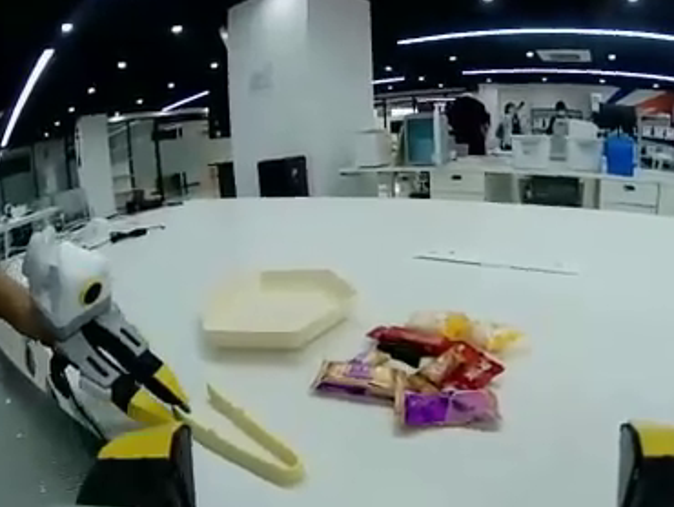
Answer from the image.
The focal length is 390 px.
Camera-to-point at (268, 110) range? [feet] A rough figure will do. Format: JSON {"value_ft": 11}
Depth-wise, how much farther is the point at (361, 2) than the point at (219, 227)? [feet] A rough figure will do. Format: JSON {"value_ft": 7}
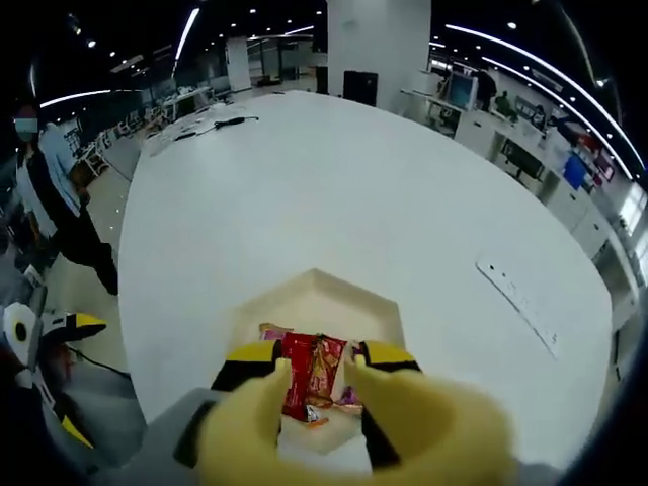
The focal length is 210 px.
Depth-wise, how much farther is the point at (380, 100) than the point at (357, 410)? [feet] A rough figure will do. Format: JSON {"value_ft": 6}
